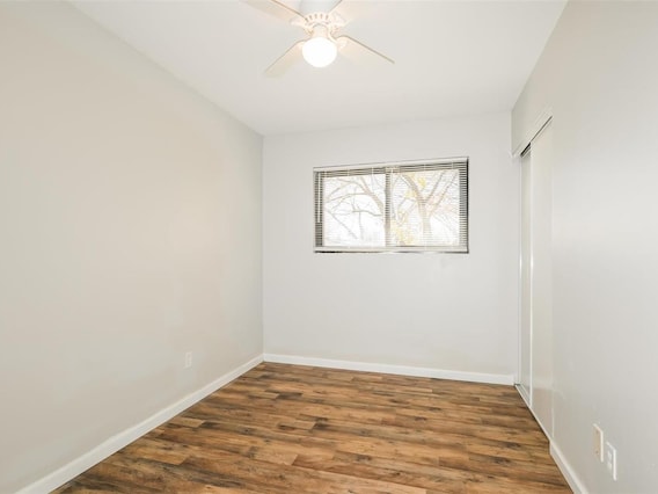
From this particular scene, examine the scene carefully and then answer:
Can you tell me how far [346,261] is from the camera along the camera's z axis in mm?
3942

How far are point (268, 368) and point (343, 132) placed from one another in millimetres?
2652

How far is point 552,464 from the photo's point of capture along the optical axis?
85.1 inches

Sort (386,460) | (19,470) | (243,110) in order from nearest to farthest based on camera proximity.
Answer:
(19,470), (386,460), (243,110)

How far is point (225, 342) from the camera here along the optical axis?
347 centimetres

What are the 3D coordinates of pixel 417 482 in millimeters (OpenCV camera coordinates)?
(473, 1263, 1987)

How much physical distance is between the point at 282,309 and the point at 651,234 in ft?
11.2

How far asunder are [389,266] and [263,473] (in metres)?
2.27

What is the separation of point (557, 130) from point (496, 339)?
6.88ft

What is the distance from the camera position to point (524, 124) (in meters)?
2.96

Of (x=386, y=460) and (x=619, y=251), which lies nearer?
(x=619, y=251)

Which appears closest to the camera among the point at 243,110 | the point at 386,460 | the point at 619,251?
the point at 619,251

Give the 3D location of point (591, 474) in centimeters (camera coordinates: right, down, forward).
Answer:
(119, 103, 170)

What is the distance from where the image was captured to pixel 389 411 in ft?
9.47

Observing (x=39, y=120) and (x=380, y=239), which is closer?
(x=39, y=120)

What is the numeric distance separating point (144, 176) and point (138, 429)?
1.69 metres

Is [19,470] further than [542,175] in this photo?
No

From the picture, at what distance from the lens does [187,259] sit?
2.93 m

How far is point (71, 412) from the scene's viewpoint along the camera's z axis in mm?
1987

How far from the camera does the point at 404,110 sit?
3473 mm

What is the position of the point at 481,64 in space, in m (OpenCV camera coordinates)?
(1.07, -1.29, 2.62)

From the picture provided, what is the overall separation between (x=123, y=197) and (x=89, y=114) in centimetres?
51

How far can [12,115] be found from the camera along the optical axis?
5.58ft
